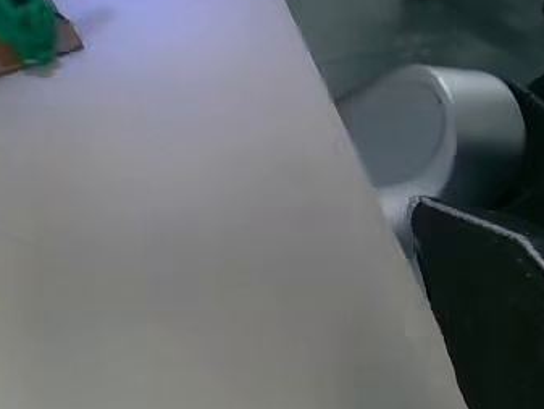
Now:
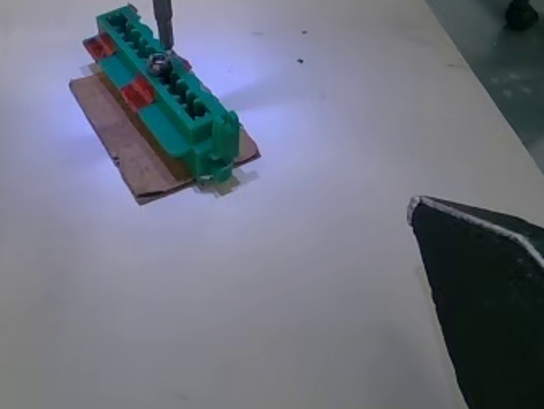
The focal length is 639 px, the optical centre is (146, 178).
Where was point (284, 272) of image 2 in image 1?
[86, 133]
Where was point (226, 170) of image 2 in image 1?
[47, 55]
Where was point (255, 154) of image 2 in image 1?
[79, 45]
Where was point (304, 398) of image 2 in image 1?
[85, 222]
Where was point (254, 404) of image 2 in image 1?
[44, 226]
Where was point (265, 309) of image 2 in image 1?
[65, 160]
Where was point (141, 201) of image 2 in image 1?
out of view
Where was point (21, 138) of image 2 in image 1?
out of view
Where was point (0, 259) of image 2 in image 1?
out of view
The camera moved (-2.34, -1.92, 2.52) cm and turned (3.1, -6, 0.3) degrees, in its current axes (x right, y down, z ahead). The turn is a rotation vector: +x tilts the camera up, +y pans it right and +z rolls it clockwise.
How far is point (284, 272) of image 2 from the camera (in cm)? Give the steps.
Same point in image 1: (86, 133)
Lens distortion: small
Corrected for the turn = (86, 133) rotated by (-3.1, 6, -0.3) degrees = (153, 168)
Disparity in x = 153 - 284 = -131 px
Pixels from centre = 153 - 146 = 7 px
Depth = (focal length · move right - pixels from centre · move ahead) / disparity = (639 · (-2.34) - 7 · 2.52) / (-131) = (-1495.26 - 17.64) / (-131) = -1512.9 / (-131) = 11.5 cm
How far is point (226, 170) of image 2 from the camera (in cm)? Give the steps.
Same point in image 1: (47, 55)
Lens distortion: small
Corrected for the turn = (47, 55) rotated by (-3.1, 6, -0.3) degrees = (115, 92)
Disparity in x = 115 - 226 = -111 px
Pixels from centre = 115 - 146 = -31 px
Depth = (focal length · move right - pixels from centre · move ahead) / disparity = (639 · (-2.34) - (-31) · 2.52) / (-111) = (-1495.26 - (-78.12)) / (-111) = -1417.14 / (-111) = 12.8 cm
